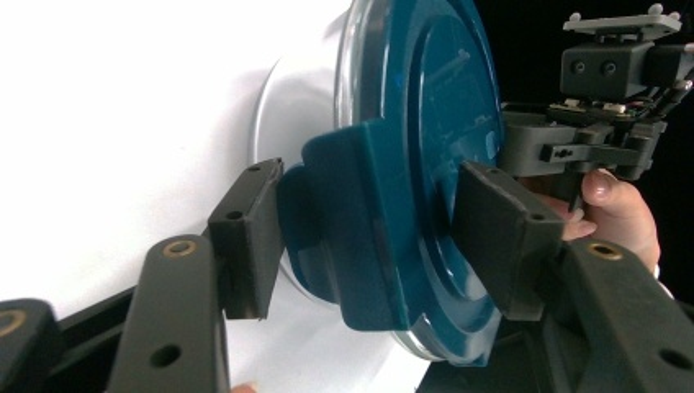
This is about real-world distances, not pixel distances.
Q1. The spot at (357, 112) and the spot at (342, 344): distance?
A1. I get 12.5 centimeters.

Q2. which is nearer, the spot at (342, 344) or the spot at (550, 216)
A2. The spot at (550, 216), it seems.

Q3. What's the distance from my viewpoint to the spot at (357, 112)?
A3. Estimated at 8.2 centimeters.

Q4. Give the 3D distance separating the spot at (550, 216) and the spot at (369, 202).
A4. Somewhere around 3.8 centimeters.

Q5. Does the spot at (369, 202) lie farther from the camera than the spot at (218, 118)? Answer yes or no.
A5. no

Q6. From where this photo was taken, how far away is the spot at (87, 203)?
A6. The camera is 9.7 centimeters from the spot at (87, 203).

